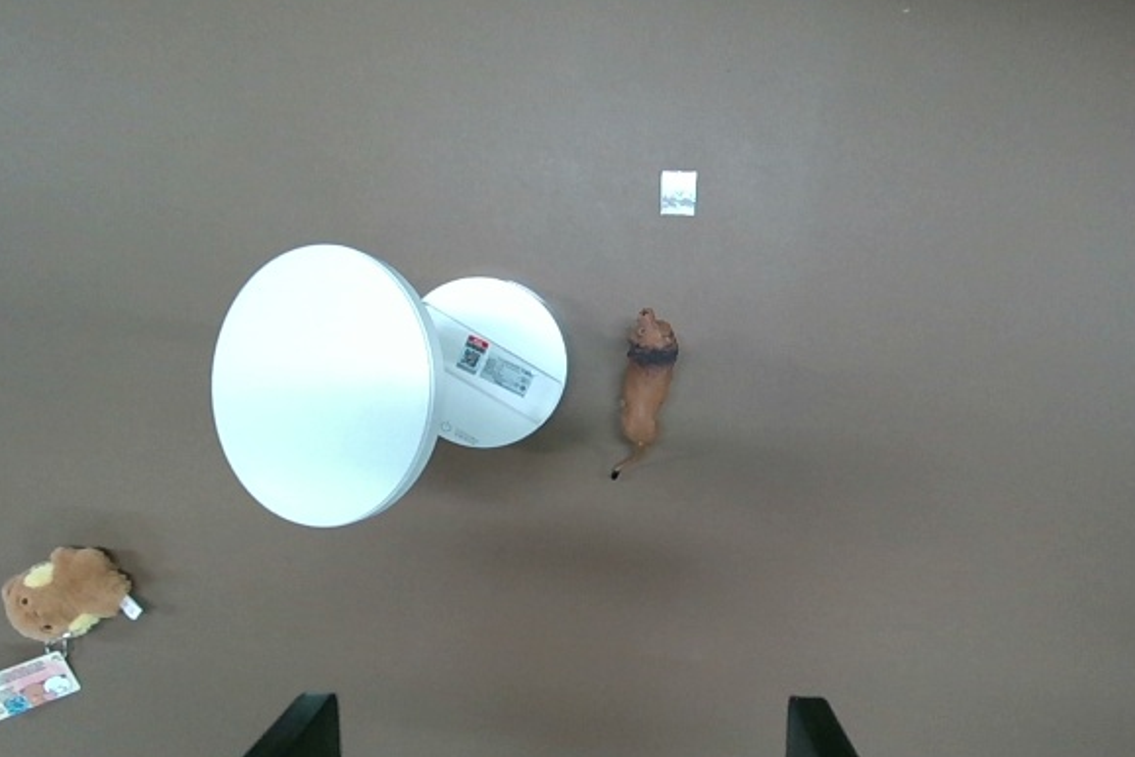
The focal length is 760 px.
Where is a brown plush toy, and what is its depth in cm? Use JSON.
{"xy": [79, 589], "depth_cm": 55.7}
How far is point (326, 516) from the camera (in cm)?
31.5
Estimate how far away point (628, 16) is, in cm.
50.6
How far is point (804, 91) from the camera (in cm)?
51.5
